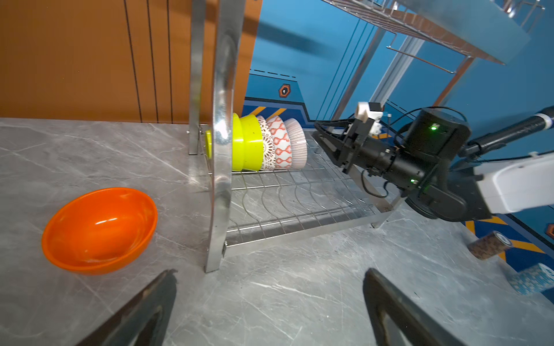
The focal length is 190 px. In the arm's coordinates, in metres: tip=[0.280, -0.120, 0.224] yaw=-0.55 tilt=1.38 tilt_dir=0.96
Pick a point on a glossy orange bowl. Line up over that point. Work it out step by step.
Glossy orange bowl: at (99, 232)
Where the gripper would land: below the picture
Gap right in the picture ≈ -0.187 m
Gap up in the picture ≈ 0.114 m
Picture right, in the arm's axes = (cos(yaw), sin(yaw)) = (cos(-0.55), sin(-0.55)) = (0.853, -0.523)
Picture up, in the arm's axes = (-sin(yaw), cos(yaw)) = (0.523, 0.853)
Move = gap right · picture right + gap up · picture up = -0.187 · (0.853, -0.523) + 0.114 · (0.523, 0.853) = (-0.100, 0.195) m
Target = tip + move = (0.280, -0.120) + (-0.100, 0.195) = (0.180, 0.075) m
Length of the move = √((-0.100)² + 0.195²) = 0.219 m
Lined up before the move (within 0.02 m)? 0.219 ≥ 0.02, so no
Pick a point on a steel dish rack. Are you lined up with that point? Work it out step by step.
Steel dish rack: at (301, 195)
Where the gripper would land: below the picture
Gap right in the picture ≈ 0.137 m
Gap up in the picture ≈ 0.286 m
Picture right, in the arm's axes = (cos(yaw), sin(yaw)) = (cos(-0.55), sin(-0.55)) = (0.853, -0.523)
Picture up, in the arm's axes = (-sin(yaw), cos(yaw)) = (0.523, 0.853)
Move = gap right · picture right + gap up · picture up = 0.137 · (0.853, -0.523) + 0.286 · (0.523, 0.853) = (0.266, 0.172) m
Target = tip + move = (0.280, -0.120) + (0.266, 0.172) = (0.546, 0.052) m
Length of the move = √(0.266² + 0.172²) = 0.317 m
Lined up (within 0.02 m)? 0.317 ≥ 0.02, so no
